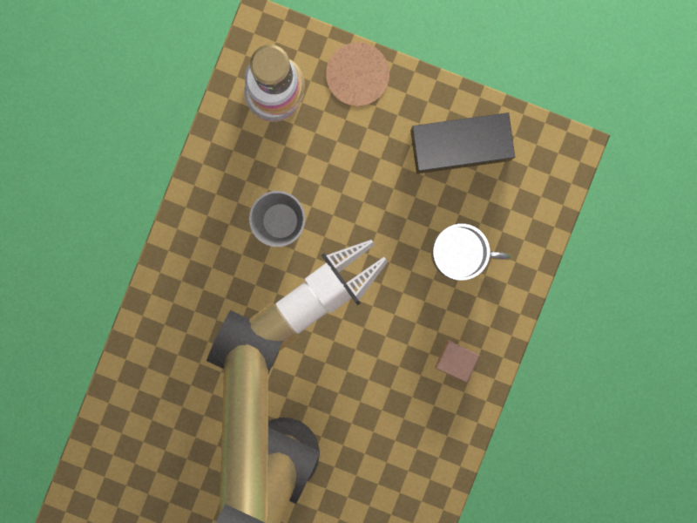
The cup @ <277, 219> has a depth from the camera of 2.54 metres.
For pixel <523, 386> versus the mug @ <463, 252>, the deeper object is pixel <523, 386>.
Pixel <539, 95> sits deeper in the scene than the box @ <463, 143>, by 0.76 metres.
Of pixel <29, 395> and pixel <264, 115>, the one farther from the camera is pixel <29, 395>.
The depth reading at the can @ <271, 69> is 2.24 metres.
